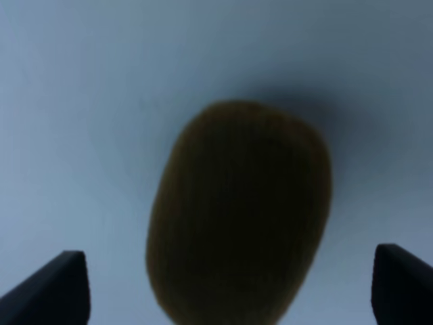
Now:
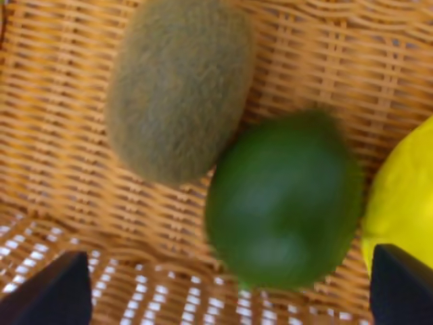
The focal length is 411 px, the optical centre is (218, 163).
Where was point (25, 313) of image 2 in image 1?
on the gripper
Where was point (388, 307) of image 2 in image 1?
on the gripper
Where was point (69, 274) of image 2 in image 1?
on the gripper
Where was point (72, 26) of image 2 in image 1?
out of view
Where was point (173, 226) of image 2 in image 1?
out of view
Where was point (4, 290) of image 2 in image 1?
on the gripper
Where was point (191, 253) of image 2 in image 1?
out of view
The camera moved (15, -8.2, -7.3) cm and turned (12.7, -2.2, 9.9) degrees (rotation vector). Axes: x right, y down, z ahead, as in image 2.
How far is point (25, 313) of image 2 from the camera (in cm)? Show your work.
In image 1: it moves with the camera, so can't triangulate
Estimated depth ~ 8.5 cm
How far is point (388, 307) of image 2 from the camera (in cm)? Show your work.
In image 1: it moves with the camera, so can't triangulate
Estimated depth ~ 12.0 cm
